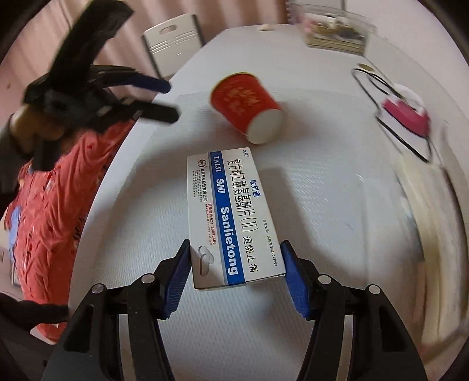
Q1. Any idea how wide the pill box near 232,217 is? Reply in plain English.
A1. About 5.6cm.

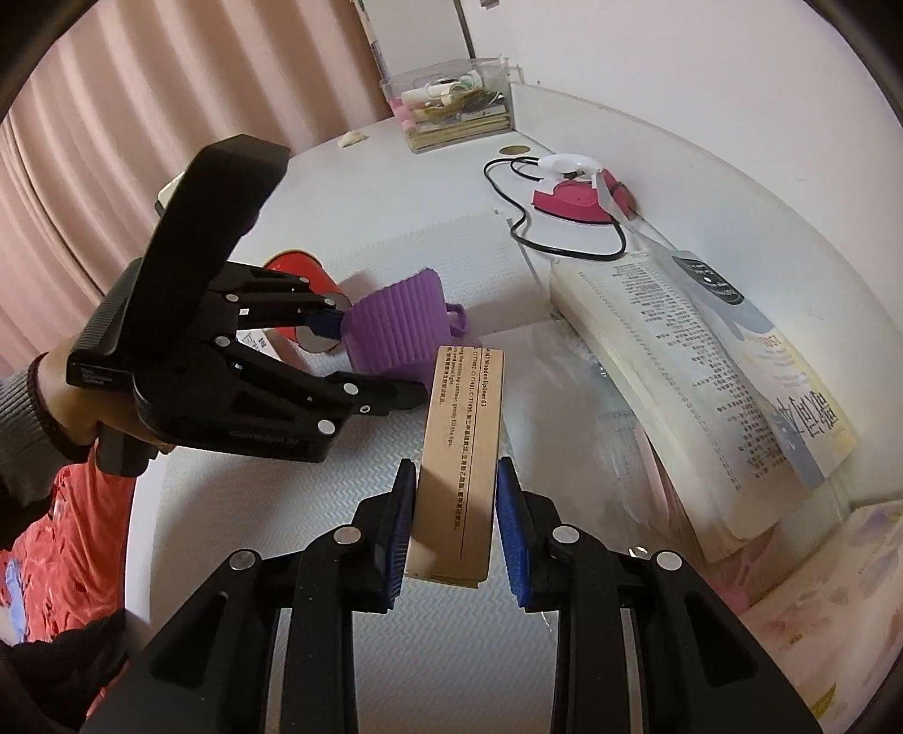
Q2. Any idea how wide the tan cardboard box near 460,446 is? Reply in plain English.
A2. About 2.5cm.

